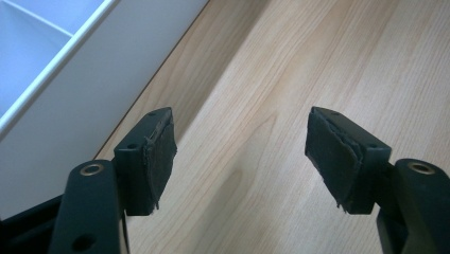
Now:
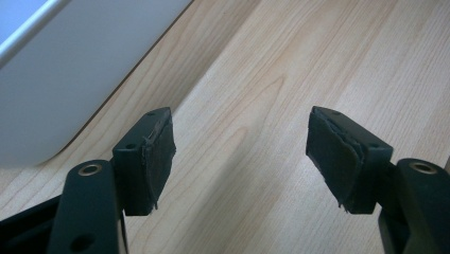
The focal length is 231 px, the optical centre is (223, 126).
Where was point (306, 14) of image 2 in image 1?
[294, 45]
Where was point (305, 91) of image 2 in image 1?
[298, 128]
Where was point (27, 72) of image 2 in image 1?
[9, 157]
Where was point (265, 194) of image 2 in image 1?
[263, 240]
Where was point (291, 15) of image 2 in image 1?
[279, 47]
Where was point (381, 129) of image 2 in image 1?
hidden
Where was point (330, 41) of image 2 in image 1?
[321, 73]
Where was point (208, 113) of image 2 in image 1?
[201, 158]
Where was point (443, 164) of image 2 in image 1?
hidden
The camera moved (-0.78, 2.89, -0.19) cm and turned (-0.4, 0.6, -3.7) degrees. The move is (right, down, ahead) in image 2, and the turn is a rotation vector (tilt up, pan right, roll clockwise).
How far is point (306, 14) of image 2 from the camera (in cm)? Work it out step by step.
Same point in image 1: (294, 45)
Lens distortion: small
Corrected for the turn = (294, 45) rotated by (0.4, -0.6, 3.7) degrees = (297, 48)
Shift in y = 48 - 14 = 34 px
Pixels from centre = 48 - 126 = -78 px
Depth = (focal length * move down - pixels from centre * move ahead) / shift = (231 * 2.89 - (-78) * (-0.19)) / 34 = (667.59 - 14.82) / 34 = 652.77 / 34 = 19.2 cm
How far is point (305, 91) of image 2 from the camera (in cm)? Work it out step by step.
Same point in image 1: (298, 128)
Lens distortion: small
Corrected for the turn = (298, 128) rotated by (0.4, -0.6, 3.7) degrees = (295, 131)
Shift in y = 131 - 91 = 40 px
Pixels from centre = 131 - 126 = 5 px
Depth = (focal length * move down - pixels from centre * move ahead) / shift = (231 * 2.89 - 5 * (-0.19)) / 40 = (667.59 - (-0.95)) / 40 = 668.54 / 40 = 16.7 cm
